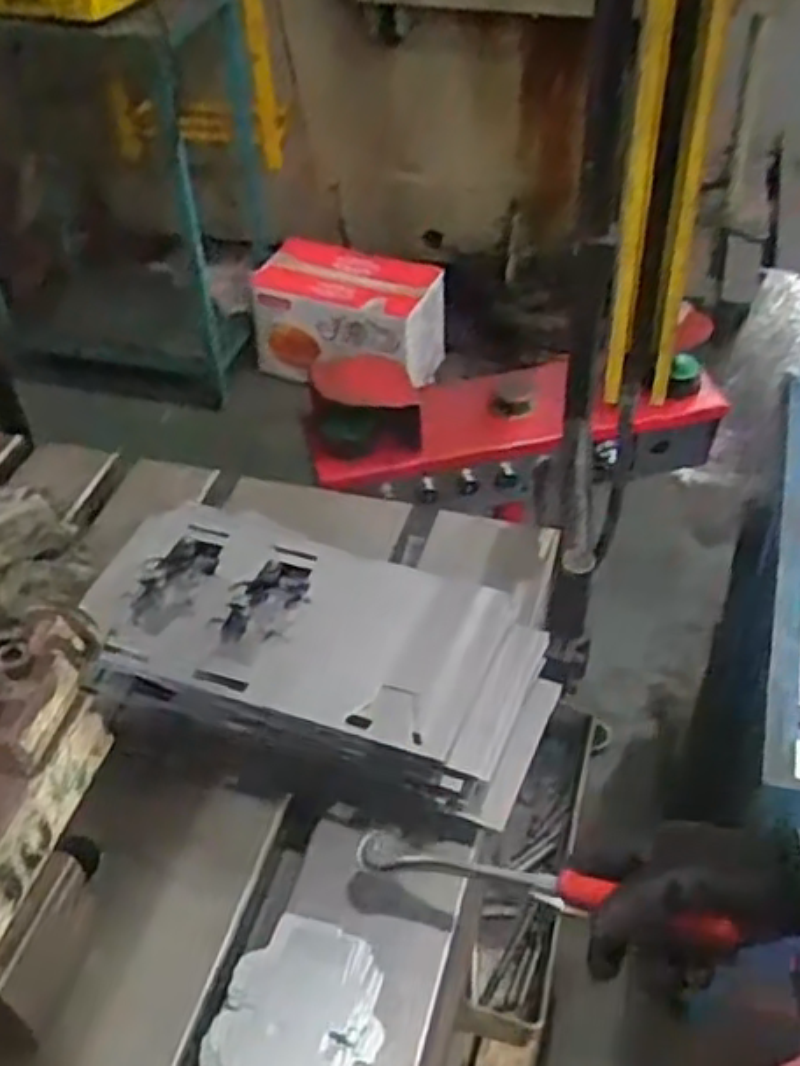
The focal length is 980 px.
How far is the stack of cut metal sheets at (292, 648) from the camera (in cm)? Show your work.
Edges: (89, 590), (545, 731)
True size ≈ 32.3 cm
Apparent size = √((545 − 89)² + (731 − 590)²) = 477 px
Depth = focal length × true size / apparent size = 980 × 32.3 / 477 = 66.4 cm
